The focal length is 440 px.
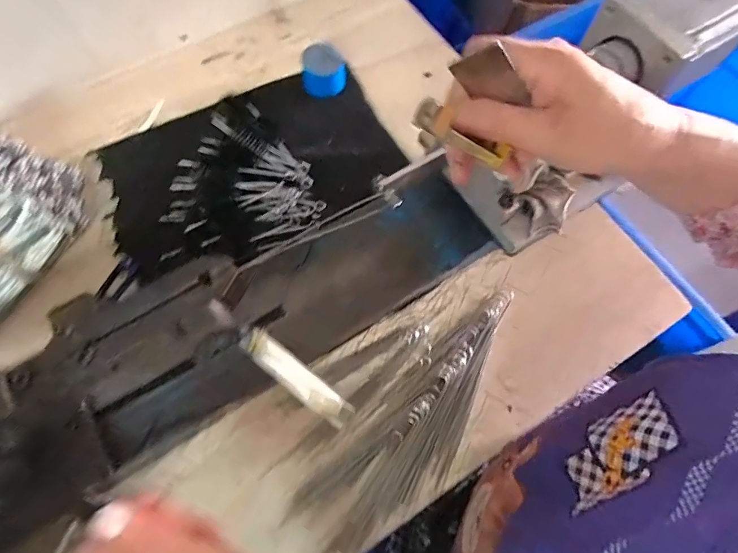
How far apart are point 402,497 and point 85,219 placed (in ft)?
1.378

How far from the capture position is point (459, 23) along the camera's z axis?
1523 mm

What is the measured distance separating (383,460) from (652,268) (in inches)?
13.61

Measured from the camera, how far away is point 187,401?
373mm

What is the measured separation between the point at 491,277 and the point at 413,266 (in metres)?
0.091

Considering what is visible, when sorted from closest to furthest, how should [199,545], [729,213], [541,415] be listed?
[199,545] → [729,213] → [541,415]

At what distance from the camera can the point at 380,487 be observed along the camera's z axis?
15.25 inches

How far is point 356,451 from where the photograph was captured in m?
0.394

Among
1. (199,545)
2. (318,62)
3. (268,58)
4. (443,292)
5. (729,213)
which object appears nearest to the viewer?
(199,545)

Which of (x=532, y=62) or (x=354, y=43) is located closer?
(x=532, y=62)

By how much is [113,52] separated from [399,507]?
0.587 meters

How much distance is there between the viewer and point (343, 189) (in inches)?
19.36

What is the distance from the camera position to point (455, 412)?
410 mm

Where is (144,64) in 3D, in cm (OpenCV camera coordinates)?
(-27.8, -26.4, 55.0)

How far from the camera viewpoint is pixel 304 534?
1.251ft

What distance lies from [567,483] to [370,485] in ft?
0.599

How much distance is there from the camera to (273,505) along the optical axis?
1.270 ft

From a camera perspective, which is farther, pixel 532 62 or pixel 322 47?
pixel 322 47

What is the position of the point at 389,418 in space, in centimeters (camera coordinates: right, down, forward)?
(1.8, 12.9, 40.0)

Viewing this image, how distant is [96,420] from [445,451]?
0.291 meters

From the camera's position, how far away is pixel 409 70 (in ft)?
1.882

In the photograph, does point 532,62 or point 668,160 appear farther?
point 668,160

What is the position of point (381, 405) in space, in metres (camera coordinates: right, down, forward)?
(0.012, 0.118, 0.406)
